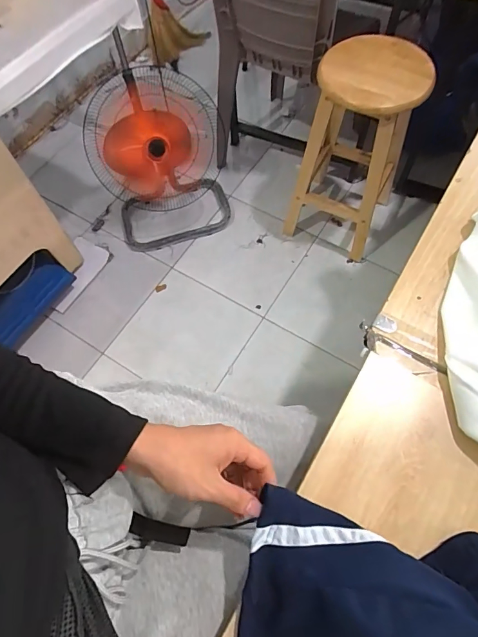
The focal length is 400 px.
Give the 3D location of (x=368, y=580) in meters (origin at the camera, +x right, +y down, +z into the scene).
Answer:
(0.122, 0.247, 0.380)

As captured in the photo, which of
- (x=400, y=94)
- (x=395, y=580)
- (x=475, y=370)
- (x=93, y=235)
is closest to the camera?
(x=395, y=580)

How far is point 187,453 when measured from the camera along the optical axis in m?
0.378

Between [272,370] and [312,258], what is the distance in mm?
460

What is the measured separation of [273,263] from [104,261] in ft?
2.193

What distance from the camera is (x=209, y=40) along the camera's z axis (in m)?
2.272

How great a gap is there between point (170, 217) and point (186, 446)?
1393 mm

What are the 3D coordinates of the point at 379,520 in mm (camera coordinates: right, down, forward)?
(150, 217, 431)

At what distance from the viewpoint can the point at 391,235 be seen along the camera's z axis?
1.616 m

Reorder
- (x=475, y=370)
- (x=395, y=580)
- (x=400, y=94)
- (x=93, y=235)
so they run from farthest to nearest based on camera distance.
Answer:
(x=93, y=235), (x=400, y=94), (x=475, y=370), (x=395, y=580)

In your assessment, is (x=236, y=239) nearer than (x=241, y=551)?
No

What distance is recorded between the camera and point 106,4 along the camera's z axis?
3.058 ft

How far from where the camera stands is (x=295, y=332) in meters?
1.419

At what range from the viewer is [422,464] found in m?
0.457

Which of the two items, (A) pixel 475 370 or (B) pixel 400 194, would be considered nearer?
(A) pixel 475 370

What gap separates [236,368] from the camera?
4.771 feet

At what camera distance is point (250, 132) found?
1.839 m

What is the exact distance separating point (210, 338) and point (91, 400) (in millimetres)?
1044

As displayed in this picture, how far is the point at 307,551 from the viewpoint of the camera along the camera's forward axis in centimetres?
40.8

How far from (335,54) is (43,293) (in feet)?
3.937

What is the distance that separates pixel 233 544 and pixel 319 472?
0.510 feet

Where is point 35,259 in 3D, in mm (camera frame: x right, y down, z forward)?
(-709, -206, 1406)

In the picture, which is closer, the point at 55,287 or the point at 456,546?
the point at 456,546
